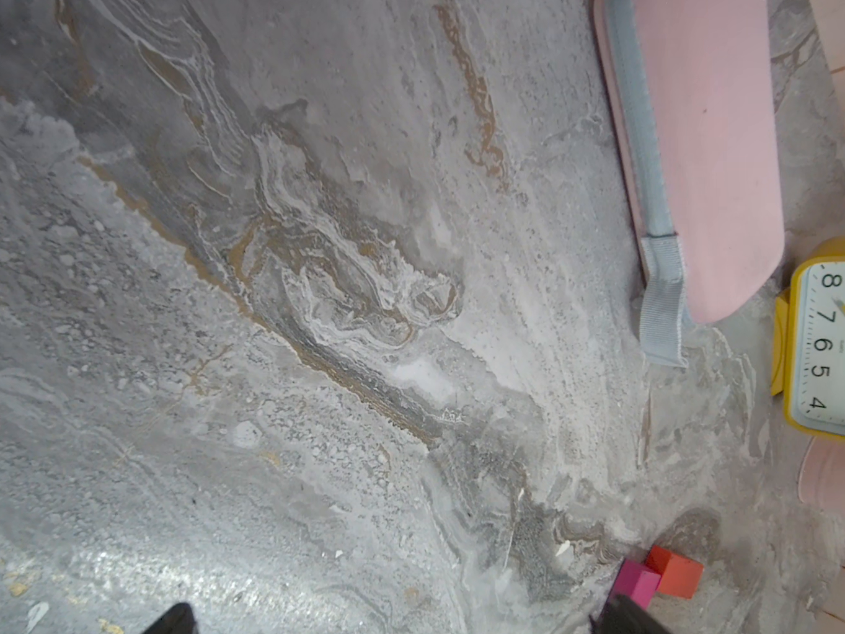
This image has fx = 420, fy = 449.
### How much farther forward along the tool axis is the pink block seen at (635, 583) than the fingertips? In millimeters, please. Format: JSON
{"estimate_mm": 141}

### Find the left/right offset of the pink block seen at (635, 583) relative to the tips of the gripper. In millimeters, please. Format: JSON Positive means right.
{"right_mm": 167}

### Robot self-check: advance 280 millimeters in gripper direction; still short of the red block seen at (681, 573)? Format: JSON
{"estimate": false}

